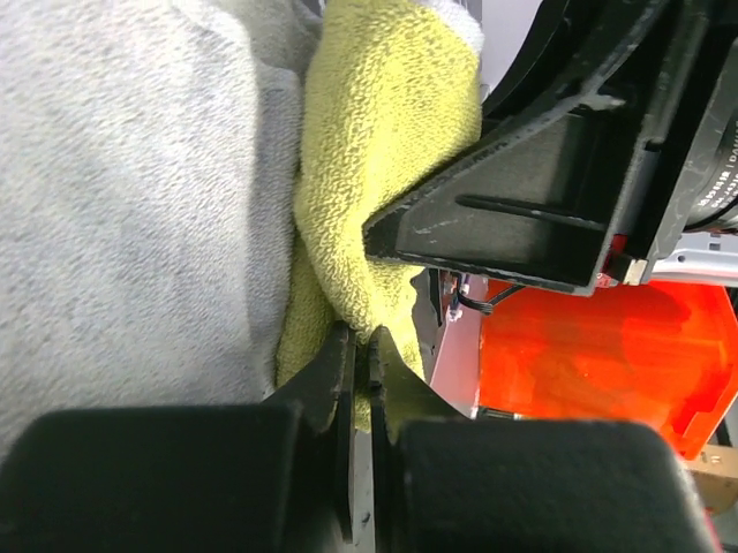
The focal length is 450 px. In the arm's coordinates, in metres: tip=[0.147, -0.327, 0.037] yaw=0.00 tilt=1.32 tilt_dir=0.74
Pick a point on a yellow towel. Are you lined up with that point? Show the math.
Yellow towel: pixel (390, 86)
Where the gripper would land if lowered straight down: (290, 330)
Error right in the image ≈ -0.012 m, ignoring height (the point only appears right of the landing spot because of the viewpoint)
Error up in the image ≈ 0.076 m
Image right, in the arm's axes = (cos(yaw), sin(yaw)) = (cos(0.00), sin(0.00)) = (1.000, 0.000)
Image up, in the arm's axes = (-sin(yaw), cos(yaw)) = (0.000, 1.000)
Move = error right × image right + error up × image up = -0.012 × (1.000, 0.000) + 0.076 × (0.000, 1.000) = (-0.012, 0.076) m
Target = tip + move = (0.147, -0.327) + (-0.012, 0.076) = (0.135, -0.251) m
Distance to move = √((-0.012)² + 0.076²) = 0.077 m
Lined up (within 0.02 m)? 0.077 ≥ 0.02, so no
